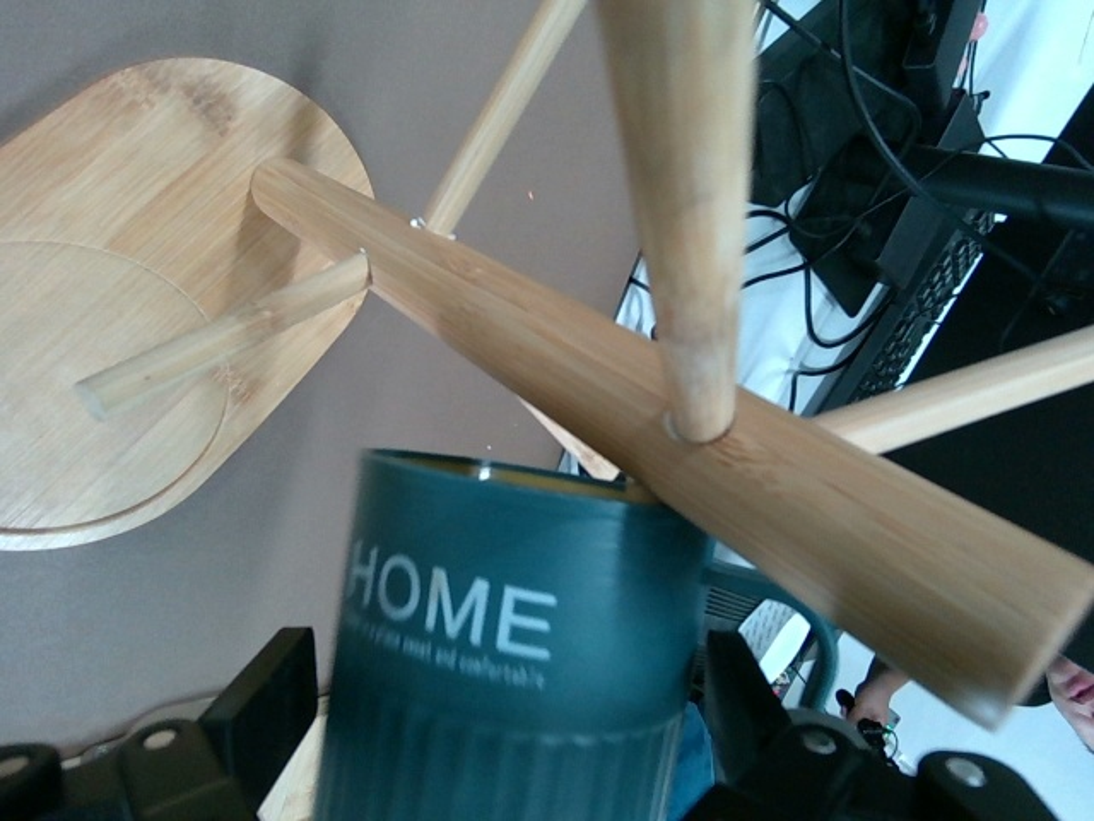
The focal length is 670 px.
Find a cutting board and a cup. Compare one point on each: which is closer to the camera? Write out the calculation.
Cutting board: pixel (134, 235), depth ≈ 24.3 cm
Cup: pixel (522, 606), depth ≈ 10.9 cm
Compare the depths: 10.9 < 24.3
Closer to the camera: cup
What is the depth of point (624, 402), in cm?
11.7
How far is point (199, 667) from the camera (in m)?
0.360
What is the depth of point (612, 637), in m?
0.112
